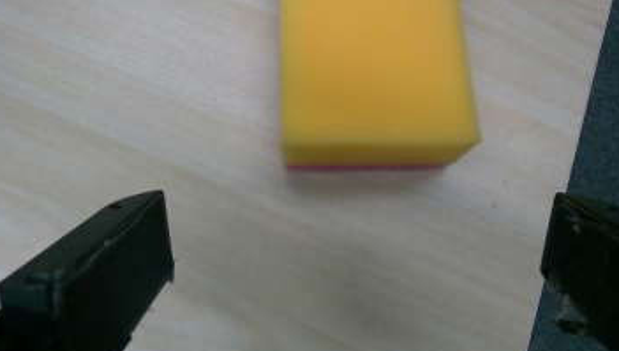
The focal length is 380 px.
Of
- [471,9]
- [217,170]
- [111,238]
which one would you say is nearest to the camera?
[111,238]

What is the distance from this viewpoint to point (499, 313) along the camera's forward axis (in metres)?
0.15

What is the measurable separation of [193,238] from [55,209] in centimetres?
5.5

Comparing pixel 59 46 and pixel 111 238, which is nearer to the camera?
pixel 111 238

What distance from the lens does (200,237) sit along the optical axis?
15.1 centimetres

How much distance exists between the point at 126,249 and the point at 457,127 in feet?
0.35

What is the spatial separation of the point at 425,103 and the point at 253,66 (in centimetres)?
7.9

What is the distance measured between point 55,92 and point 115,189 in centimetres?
5.1

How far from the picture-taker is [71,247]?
6.6cm

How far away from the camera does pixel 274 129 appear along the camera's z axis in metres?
0.16

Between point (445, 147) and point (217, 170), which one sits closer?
point (445, 147)

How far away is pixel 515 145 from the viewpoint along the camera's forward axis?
164 mm

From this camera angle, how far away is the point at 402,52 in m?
0.14

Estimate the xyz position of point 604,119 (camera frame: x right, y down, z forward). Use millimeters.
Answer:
(703, -135, 886)

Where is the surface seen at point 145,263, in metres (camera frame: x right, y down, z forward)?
(-0.033, 0.018, 0.078)

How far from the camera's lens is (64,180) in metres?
0.15

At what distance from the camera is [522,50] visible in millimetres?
177

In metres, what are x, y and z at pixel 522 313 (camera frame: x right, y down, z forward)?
(0.084, 0.054, 0.147)

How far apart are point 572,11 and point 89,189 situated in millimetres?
235

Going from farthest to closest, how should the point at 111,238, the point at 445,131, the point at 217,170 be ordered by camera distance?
the point at 217,170
the point at 445,131
the point at 111,238

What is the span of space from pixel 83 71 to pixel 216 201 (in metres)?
0.08

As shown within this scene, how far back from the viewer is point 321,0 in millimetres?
142

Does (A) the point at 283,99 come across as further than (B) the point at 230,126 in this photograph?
No
